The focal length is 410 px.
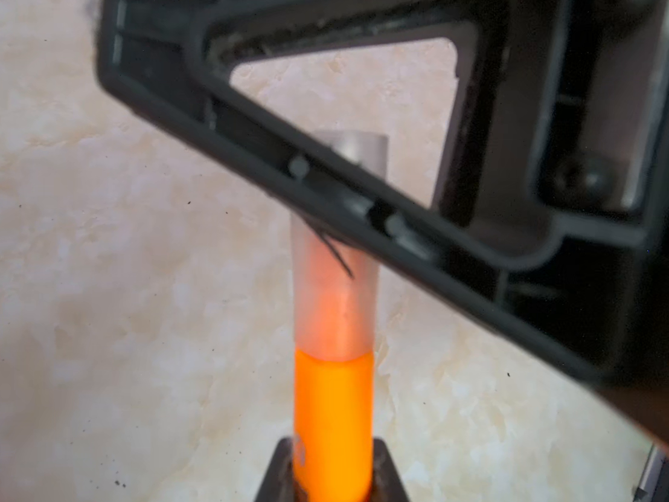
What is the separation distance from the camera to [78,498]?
21.9 cm

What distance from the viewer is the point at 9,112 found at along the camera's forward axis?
30.8cm

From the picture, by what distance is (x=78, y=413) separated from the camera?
235 mm

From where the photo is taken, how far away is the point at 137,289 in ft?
0.910

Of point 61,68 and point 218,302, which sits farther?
point 61,68

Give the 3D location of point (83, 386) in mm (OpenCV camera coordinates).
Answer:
(-149, 75, 242)

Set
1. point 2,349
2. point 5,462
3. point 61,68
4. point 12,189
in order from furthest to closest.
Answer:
point 61,68 → point 12,189 → point 2,349 → point 5,462

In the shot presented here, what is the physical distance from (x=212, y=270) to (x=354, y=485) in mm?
250

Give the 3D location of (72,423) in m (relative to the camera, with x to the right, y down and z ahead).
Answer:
(-0.149, 0.091, 0.232)

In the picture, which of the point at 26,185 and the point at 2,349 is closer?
the point at 2,349

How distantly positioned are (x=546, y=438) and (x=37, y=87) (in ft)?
1.601

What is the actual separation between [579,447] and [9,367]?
404 millimetres

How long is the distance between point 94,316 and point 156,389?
6.0 cm

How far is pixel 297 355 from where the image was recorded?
0.073m

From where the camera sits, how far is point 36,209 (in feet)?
0.919

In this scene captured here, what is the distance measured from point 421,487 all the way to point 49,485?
0.721 feet

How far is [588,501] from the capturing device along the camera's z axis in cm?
31.4

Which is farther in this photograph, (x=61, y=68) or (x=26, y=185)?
(x=61, y=68)

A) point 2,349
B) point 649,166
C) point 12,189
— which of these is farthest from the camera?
point 12,189

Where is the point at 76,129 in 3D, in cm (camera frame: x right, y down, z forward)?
(-20.8, -9.2, 31.9)

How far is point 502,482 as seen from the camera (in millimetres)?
299

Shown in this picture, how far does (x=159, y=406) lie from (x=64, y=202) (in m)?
0.155

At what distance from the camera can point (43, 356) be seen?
0.242 meters
